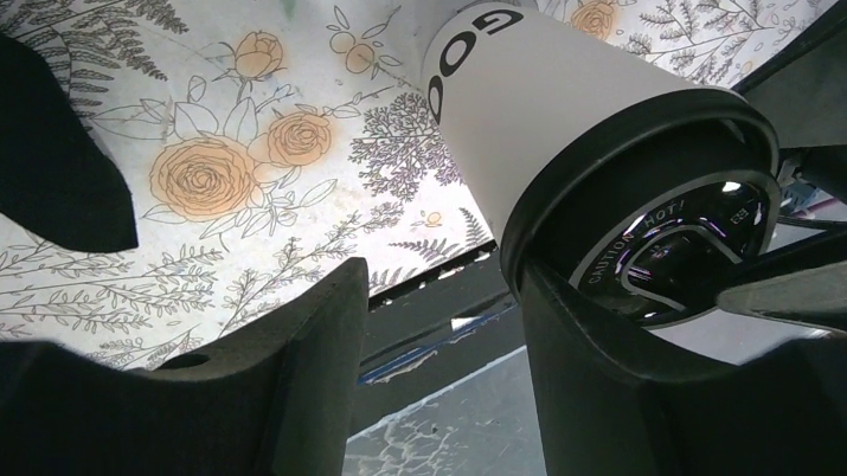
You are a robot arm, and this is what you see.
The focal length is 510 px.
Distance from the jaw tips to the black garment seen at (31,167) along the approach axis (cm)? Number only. 2.6
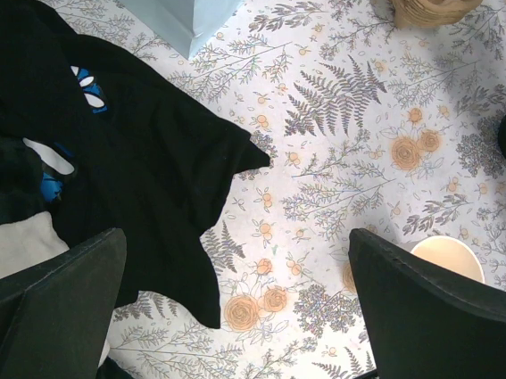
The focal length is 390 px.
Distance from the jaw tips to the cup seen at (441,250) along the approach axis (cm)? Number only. 11.3
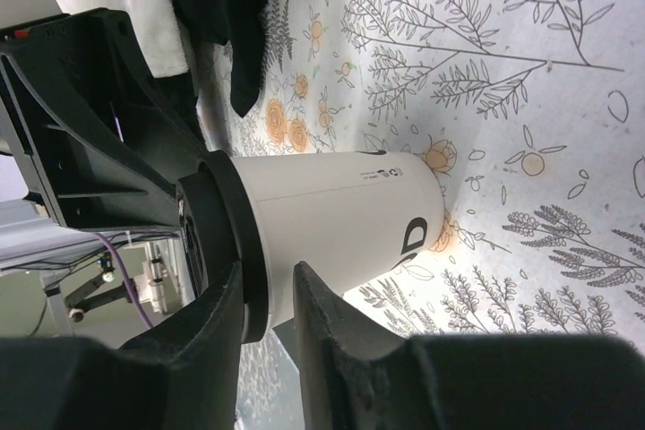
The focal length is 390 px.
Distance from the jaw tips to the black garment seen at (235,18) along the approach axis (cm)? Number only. 25.1
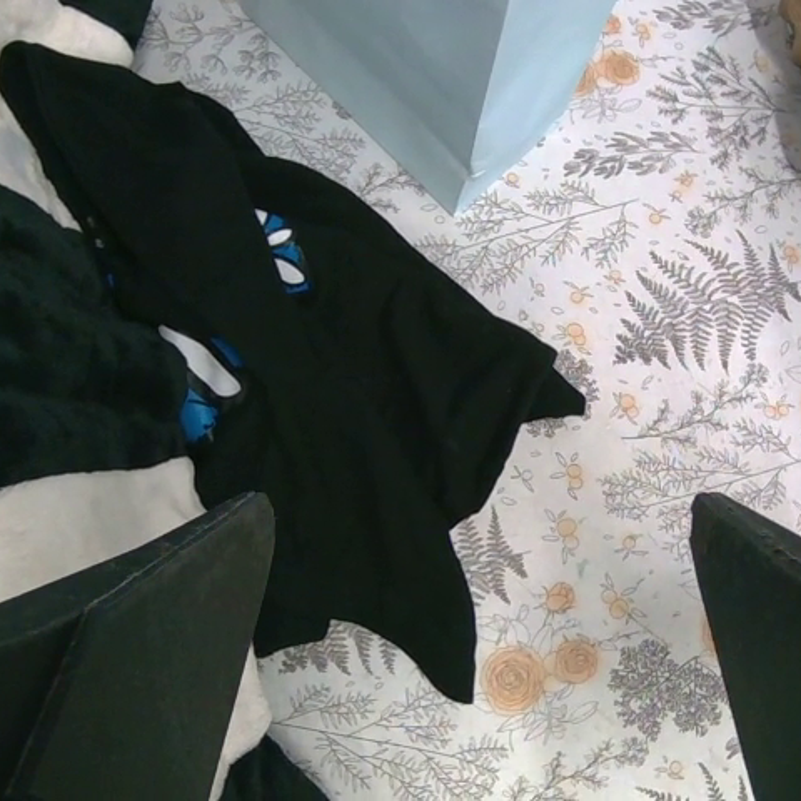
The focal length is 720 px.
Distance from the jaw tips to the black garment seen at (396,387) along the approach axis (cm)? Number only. 20.3
